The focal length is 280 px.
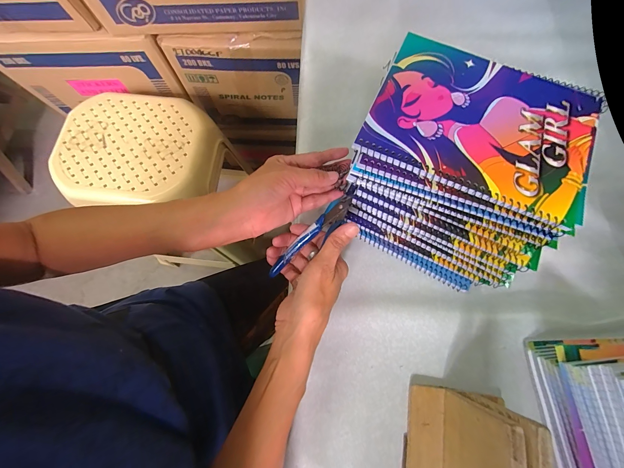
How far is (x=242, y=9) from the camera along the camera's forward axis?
0.526 meters

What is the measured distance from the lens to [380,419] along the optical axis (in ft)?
0.989

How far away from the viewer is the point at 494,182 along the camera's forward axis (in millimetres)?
244

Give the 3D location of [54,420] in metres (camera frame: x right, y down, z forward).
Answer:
(-0.164, 0.119, 0.178)

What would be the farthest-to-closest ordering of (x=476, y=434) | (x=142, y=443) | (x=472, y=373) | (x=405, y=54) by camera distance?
(x=472, y=373)
(x=405, y=54)
(x=476, y=434)
(x=142, y=443)

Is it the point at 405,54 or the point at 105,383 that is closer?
the point at 105,383

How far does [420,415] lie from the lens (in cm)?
29.2

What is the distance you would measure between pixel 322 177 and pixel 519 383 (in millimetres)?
315

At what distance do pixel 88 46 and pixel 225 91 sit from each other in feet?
0.950

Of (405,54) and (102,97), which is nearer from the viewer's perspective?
(405,54)

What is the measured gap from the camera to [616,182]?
1.205 ft

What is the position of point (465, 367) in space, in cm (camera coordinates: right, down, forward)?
(17.4, 15.2, 31.6)

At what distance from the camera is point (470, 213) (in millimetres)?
265

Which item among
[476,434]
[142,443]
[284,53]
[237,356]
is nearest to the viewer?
[142,443]

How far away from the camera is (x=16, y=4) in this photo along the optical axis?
0.532 m

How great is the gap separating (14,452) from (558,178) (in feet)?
1.394

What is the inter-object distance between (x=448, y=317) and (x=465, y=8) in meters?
0.502

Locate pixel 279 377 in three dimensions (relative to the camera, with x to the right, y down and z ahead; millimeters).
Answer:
(-29, 130, 252)

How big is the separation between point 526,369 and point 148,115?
807 millimetres

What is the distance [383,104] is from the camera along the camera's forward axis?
0.879ft

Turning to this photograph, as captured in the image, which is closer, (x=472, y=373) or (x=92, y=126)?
(x=472, y=373)

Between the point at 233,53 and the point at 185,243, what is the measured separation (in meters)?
0.508

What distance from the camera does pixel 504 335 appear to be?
324 millimetres
